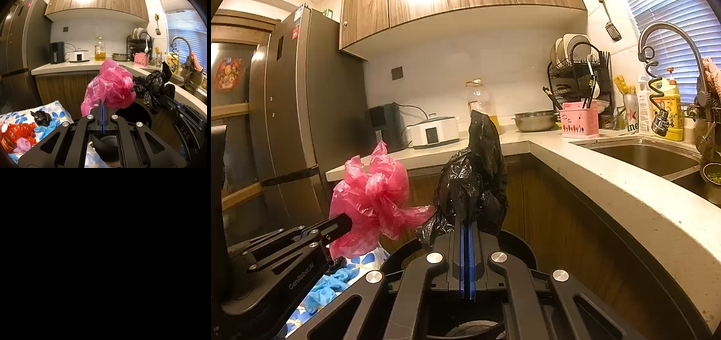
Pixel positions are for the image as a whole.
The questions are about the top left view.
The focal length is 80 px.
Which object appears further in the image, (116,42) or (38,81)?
(116,42)

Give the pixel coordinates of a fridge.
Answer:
(19,58)

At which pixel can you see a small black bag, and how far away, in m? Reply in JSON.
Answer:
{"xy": [41, 118], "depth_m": 0.226}

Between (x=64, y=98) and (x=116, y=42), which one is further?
(x=116, y=42)

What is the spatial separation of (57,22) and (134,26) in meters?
1.371

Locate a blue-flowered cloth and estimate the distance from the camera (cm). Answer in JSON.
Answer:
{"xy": [56, 110], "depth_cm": 34.4}

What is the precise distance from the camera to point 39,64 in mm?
734

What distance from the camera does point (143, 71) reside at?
49.9cm

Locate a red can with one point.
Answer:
(6, 143)

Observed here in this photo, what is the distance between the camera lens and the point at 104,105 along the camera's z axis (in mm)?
104

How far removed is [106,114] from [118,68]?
0.083 metres

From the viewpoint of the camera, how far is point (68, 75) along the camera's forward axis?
703 millimetres

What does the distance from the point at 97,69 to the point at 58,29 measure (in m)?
1.039

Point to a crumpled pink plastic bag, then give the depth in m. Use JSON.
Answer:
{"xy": [111, 86], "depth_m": 0.114}

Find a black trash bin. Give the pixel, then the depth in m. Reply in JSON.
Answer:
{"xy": [140, 114], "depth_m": 0.278}

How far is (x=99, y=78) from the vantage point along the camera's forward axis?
0.404 ft

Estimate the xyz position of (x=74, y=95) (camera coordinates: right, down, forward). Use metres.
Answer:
(-0.294, 0.143, 0.790)

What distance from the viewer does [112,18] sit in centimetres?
99.1

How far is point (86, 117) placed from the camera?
0.257ft

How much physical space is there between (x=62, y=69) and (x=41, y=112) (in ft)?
1.598

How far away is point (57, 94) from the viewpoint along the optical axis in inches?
29.39

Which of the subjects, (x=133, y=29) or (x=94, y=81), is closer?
(x=94, y=81)

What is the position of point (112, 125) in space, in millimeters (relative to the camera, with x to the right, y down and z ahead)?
(11, 44, 71)
